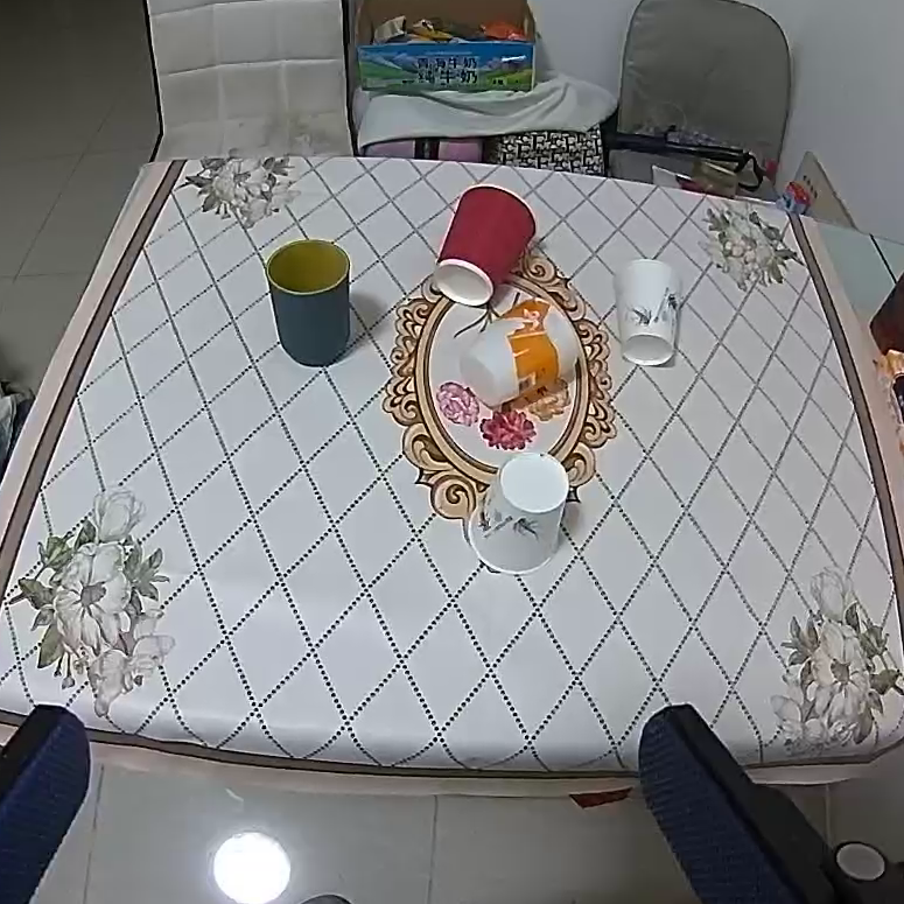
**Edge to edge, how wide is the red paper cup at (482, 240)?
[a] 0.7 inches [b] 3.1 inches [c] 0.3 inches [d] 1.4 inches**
b

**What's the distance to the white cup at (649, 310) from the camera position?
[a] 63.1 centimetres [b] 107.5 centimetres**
a

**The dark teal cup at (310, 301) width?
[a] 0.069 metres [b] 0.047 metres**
a

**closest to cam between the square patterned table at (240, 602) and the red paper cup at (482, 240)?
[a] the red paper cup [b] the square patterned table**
b

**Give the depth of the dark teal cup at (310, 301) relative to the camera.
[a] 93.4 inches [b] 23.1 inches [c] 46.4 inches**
b

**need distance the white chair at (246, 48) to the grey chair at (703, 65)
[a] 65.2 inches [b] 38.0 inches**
b

